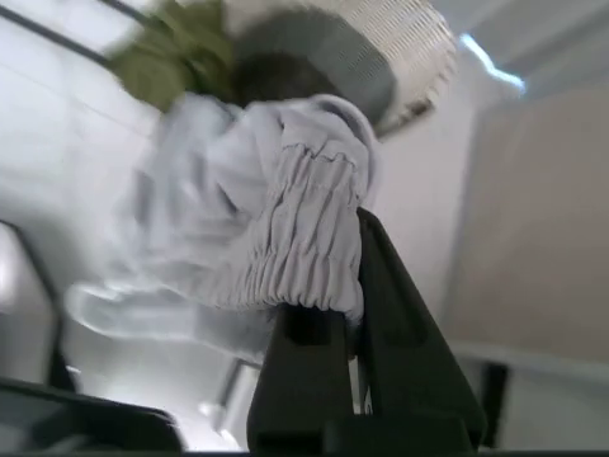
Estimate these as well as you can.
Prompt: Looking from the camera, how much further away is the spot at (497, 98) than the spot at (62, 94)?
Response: 591 millimetres

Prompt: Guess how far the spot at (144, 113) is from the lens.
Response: 939 millimetres

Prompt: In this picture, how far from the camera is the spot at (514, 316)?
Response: 1034 millimetres

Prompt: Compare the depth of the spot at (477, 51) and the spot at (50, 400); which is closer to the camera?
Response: The spot at (50, 400)

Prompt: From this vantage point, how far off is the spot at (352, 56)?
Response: 897 millimetres

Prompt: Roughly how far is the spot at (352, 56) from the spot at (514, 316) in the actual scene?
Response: 751 millimetres

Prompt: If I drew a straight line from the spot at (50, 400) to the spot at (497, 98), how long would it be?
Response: 1566 millimetres

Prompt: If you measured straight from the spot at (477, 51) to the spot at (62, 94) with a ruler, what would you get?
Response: 1295 millimetres

